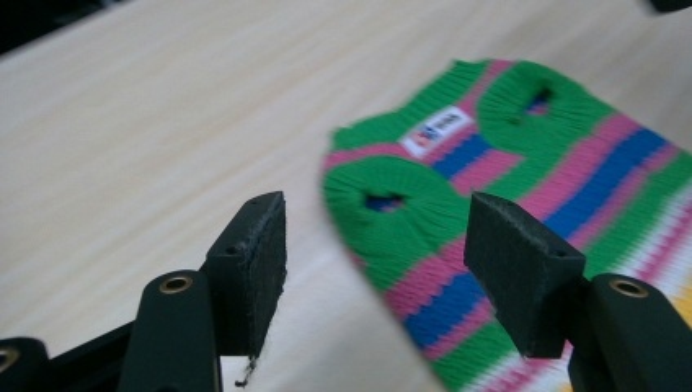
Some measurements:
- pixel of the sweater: (523, 187)
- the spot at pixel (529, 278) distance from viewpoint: 7 cm.
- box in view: No.
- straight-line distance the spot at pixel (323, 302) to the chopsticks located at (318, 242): Not in frame.
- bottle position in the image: No bottle in view.
